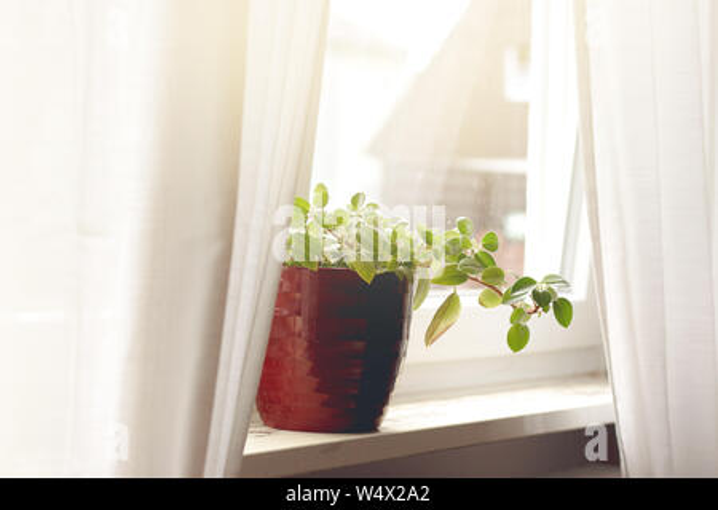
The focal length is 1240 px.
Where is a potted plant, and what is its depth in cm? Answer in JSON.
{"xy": [375, 309], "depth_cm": 114.9}
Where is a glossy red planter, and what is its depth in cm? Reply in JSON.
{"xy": [334, 349], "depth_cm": 114.5}
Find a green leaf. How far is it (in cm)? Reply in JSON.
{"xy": [444, 317], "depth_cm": 122.5}
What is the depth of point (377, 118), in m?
1.398
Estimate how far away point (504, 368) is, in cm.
156.3
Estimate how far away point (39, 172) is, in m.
0.947
